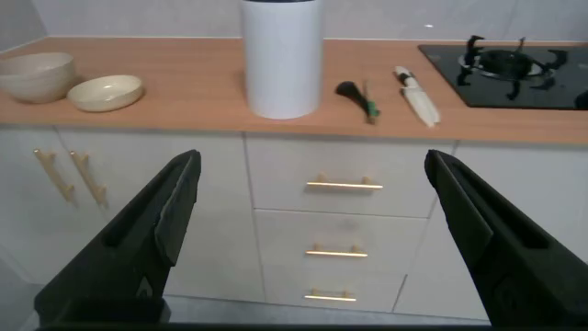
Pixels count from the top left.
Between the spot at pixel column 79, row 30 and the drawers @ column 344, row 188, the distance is 971 millimetres.
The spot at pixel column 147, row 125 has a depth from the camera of 490 millimetres.
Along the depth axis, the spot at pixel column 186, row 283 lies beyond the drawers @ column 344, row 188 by 274 millimetres.
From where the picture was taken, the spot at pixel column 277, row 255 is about 693 millimetres away.
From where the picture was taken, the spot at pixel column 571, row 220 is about 544 millimetres away.
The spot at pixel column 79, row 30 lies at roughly 927 millimetres from the camera.
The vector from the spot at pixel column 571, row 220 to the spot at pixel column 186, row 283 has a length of 883 millimetres.
